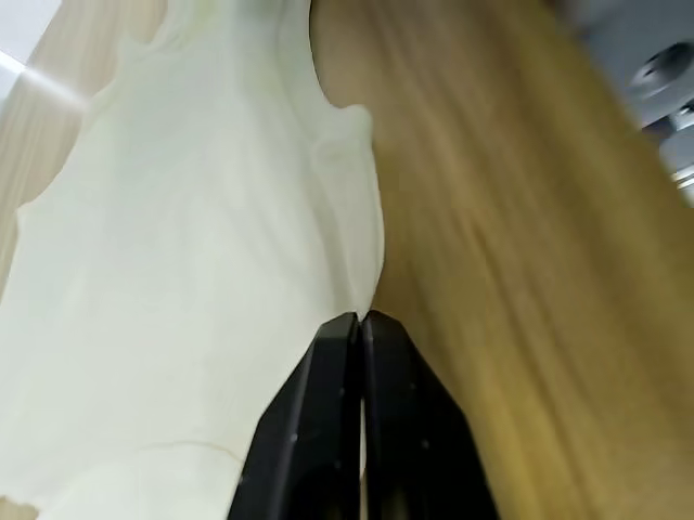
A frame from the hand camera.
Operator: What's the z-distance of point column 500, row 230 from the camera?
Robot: 10 cm.
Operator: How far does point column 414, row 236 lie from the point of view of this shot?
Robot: 11 cm.
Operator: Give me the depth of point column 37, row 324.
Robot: 24 cm.
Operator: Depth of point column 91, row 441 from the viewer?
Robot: 16 cm.
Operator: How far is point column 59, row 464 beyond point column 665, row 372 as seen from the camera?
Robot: 10 cm.
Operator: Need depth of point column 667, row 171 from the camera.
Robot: 8 cm.
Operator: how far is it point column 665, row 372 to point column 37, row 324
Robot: 34 cm.
